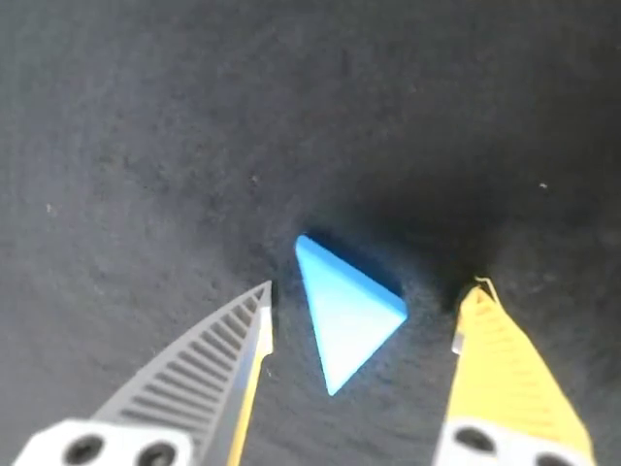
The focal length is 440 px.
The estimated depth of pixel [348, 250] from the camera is 4.4 inches.
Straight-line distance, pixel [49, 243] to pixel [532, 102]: 5.1 inches.
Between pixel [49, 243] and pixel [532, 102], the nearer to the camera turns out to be pixel [532, 102].
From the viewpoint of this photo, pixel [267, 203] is 4.4 inches away.
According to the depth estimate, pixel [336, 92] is 3.9 inches from the camera.
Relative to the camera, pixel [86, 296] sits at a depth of 5.2 inches.
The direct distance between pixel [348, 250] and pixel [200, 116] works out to 1.9 inches.
